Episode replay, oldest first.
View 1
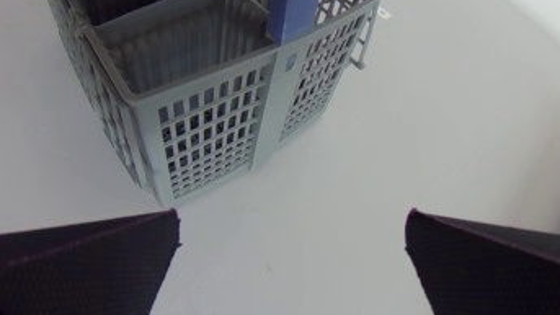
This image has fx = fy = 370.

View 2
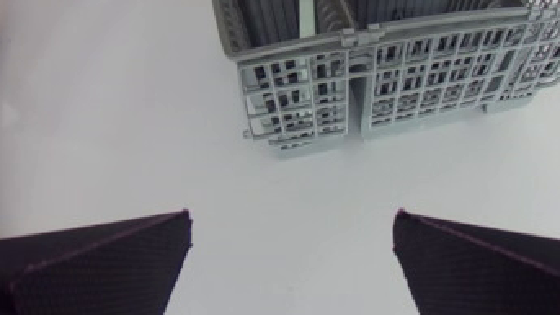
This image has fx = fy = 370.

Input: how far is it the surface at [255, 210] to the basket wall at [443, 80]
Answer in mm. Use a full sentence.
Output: The straight-line distance between the surface at [255, 210] and the basket wall at [443, 80] is 146 mm.
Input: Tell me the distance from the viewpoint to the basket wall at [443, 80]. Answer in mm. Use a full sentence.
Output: The depth of the basket wall at [443, 80] is 204 mm.
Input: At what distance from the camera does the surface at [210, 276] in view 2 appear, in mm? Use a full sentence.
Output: The surface at [210, 276] in view 2 appears at a camera distance of 233 mm.
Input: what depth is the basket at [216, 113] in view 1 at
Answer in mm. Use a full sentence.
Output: Measured from the camera, the basket at [216, 113] in view 1 is 163 mm away.
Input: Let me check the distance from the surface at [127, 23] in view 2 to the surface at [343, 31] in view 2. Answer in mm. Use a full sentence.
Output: The distance of the surface at [127, 23] in view 2 from the surface at [343, 31] in view 2 is about 275 mm.
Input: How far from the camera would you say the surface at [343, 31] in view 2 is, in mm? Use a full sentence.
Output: Relative to the camera, the surface at [343, 31] in view 2 sits at a depth of 159 mm.
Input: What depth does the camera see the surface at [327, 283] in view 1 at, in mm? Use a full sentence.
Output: The distance from the camera to the surface at [327, 283] in view 1 is 222 mm.
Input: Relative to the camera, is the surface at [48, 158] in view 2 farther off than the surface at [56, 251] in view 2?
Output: yes
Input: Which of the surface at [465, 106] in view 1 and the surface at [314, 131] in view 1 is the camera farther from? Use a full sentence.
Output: Comparing the surface at [465, 106] in view 1 with the surface at [314, 131] in view 1, the object at greater depth is the surface at [465, 106] in view 1.
